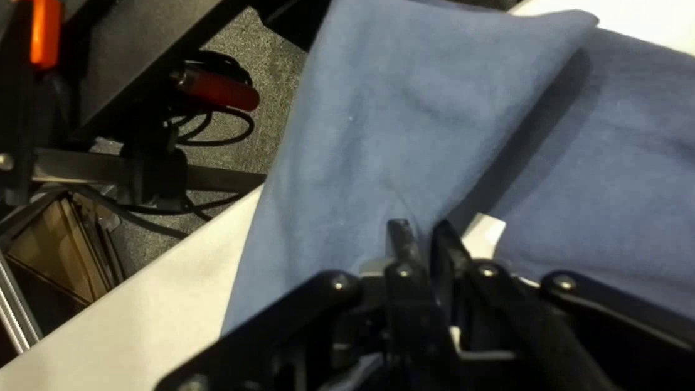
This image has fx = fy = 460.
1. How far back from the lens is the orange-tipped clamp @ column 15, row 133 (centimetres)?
22.2cm
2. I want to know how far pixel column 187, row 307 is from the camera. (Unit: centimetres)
27.4cm
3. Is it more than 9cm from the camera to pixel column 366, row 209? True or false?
true
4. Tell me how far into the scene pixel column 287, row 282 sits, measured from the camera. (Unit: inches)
8.1in
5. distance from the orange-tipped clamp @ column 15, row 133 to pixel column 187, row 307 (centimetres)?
13.0cm
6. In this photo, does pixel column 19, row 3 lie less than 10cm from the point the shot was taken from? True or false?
false
